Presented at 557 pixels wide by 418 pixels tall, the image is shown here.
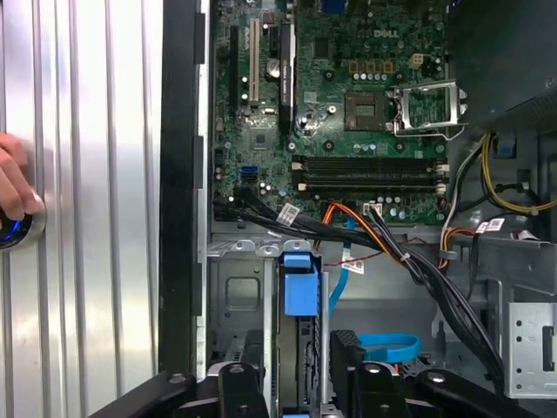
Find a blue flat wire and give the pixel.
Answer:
(400, 353)

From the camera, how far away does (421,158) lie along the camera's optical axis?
1.179 feet

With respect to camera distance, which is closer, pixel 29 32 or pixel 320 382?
pixel 320 382

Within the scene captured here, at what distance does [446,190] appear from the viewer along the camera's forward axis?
14.59 inches

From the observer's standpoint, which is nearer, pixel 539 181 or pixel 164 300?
pixel 164 300

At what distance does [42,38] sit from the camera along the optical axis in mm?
380

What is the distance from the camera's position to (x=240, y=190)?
12.77 inches

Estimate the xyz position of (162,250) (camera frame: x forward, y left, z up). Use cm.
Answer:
(20.2, 6.7, -2.2)

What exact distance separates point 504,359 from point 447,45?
313 mm

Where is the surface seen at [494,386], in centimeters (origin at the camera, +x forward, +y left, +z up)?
(24.5, -15.7, -12.4)

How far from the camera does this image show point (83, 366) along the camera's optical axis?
1.236 feet

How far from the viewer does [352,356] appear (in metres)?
0.124

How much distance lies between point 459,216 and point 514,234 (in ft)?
0.295

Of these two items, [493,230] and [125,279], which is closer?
[493,230]

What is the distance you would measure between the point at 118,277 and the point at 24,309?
10.9 cm

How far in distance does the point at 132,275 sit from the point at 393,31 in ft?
1.271

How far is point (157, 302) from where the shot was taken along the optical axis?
37.9cm

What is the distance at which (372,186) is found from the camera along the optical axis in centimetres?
34.9
